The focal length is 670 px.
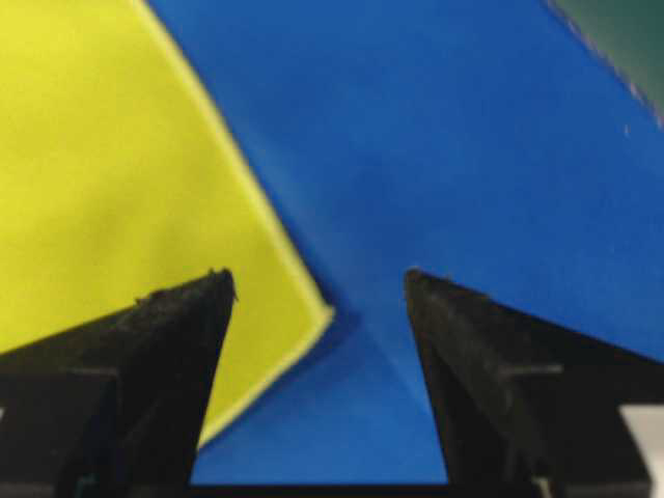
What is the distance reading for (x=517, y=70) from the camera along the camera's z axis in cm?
30.1

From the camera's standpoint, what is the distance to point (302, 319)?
0.27 metres

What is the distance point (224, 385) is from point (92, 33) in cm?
18.1

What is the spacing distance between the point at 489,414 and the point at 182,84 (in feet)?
0.83

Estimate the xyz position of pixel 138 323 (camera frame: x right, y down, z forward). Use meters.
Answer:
(-0.031, 0.011, 0.110)

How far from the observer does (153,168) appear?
0.967ft

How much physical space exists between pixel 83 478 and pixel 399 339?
7.55 inches

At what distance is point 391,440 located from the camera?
0.25 metres

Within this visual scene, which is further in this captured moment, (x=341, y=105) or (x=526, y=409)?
(x=341, y=105)

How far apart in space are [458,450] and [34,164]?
249 mm

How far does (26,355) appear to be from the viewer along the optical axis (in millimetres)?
95

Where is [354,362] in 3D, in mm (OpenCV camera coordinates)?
(10, 40, 262)

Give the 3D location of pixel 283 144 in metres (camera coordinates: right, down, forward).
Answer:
(-0.019, -0.050, 0.294)

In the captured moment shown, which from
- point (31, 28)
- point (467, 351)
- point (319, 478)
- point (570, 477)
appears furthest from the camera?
point (31, 28)

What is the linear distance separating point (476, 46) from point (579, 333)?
0.23m

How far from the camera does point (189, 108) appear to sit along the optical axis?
0.30 meters

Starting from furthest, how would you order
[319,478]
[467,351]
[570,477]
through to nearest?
[319,478] → [467,351] → [570,477]

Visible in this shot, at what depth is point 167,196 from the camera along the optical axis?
0.29 meters

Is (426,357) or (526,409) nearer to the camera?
(526,409)

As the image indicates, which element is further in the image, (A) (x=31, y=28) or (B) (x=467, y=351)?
(A) (x=31, y=28)

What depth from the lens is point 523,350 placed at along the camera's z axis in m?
0.10

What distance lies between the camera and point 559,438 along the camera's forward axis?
0.08 metres
